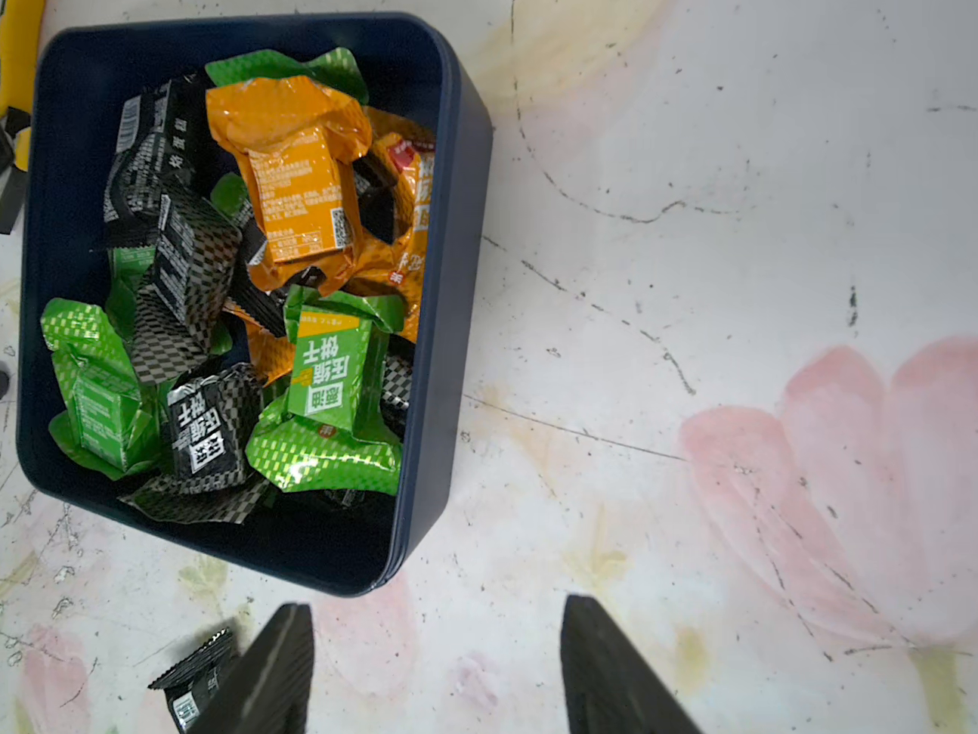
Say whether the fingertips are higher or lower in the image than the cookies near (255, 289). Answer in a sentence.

The fingertips are lower in the image.

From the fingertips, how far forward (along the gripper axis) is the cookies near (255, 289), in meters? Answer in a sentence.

The approach-axis offset between the TCP and the cookies near (255, 289) is 0.140 m.

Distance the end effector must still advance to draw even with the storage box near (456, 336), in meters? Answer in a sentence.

In the gripper's forward direction, the gap from the tips to the storage box near (456, 336) measures 0.116 m.

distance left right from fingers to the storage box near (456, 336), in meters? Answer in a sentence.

The arm's lateral step to align the jaws with the storage box near (456, 336) is 0.008 m to the right.

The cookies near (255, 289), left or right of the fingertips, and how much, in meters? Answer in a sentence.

The sideways correction needed to align the end effector with the cookies near (255, 289) is 0.077 m to the left.

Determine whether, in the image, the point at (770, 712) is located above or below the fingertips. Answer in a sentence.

In the image, the point at (770, 712) is below the fingertips.

